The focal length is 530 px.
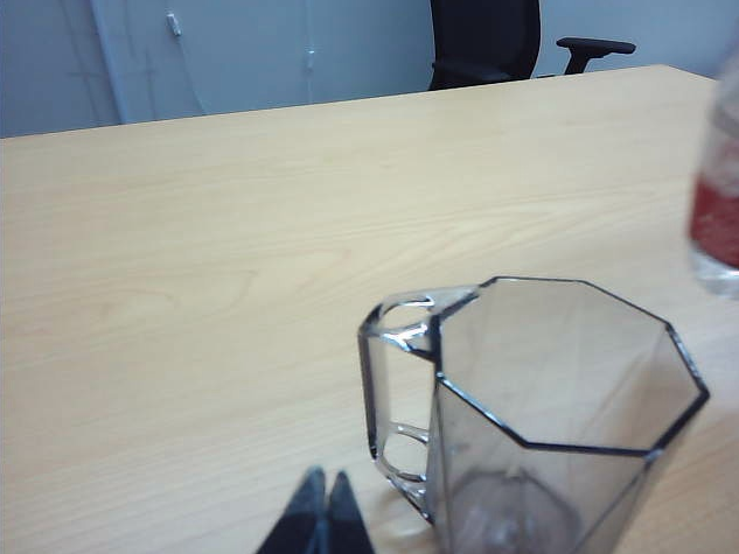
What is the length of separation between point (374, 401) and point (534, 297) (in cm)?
7.3

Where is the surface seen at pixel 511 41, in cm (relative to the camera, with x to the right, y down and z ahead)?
(44.9, -74.4, 167.3)

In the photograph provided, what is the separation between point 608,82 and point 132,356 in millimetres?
774

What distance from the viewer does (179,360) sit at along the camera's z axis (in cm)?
30.8

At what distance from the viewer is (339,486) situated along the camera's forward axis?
239mm

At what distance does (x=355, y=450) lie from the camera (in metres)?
0.255

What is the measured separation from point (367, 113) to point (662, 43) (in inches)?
84.70

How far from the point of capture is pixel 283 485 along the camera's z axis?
240mm

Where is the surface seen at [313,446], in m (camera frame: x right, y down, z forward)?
(-0.027, 0.082, 0.258)

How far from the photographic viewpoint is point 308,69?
6.008 feet

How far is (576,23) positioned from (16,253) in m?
2.172

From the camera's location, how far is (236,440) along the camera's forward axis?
261 mm

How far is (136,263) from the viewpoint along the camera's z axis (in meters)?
0.393

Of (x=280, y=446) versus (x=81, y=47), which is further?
(x=81, y=47)

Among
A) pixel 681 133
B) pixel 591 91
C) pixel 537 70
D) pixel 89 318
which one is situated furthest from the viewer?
pixel 537 70

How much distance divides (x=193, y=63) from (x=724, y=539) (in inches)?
71.71

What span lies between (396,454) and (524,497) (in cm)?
10.7

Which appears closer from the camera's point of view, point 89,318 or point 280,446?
point 280,446

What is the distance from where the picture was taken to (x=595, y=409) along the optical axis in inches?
8.06

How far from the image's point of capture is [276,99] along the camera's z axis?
1.845 metres

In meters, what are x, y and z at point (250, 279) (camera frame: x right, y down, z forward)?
(-0.084, 0.002, 0.374)

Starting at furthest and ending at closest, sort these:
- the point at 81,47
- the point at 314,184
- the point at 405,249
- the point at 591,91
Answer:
the point at 81,47 > the point at 591,91 > the point at 314,184 > the point at 405,249
